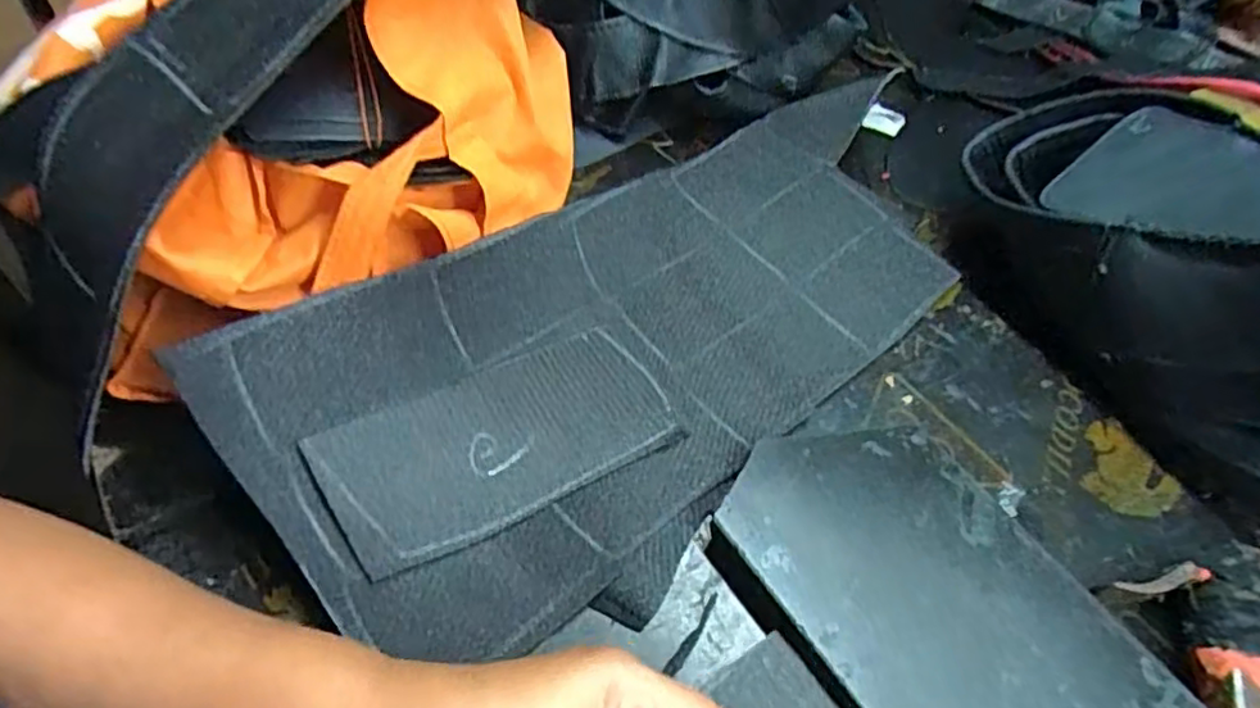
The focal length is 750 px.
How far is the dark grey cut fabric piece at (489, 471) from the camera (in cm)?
38.9
